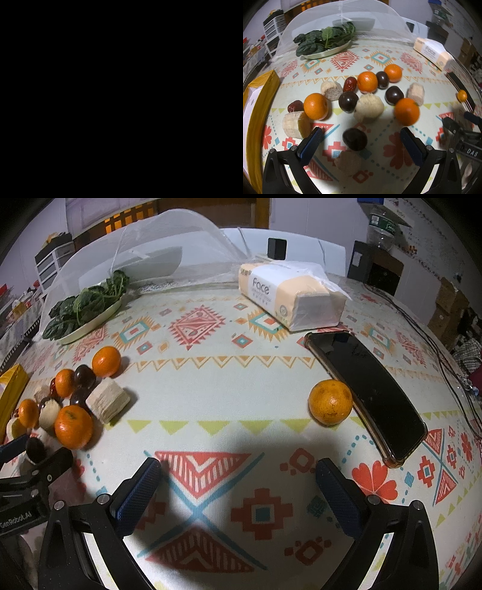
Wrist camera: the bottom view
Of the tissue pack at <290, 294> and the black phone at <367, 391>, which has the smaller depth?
black phone
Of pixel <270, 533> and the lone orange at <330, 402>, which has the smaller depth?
pixel <270, 533>
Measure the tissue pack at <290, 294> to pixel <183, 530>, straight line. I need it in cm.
22.2
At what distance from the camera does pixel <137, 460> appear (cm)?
11.5
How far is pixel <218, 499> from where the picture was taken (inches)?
4.0
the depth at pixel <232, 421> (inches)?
5.3
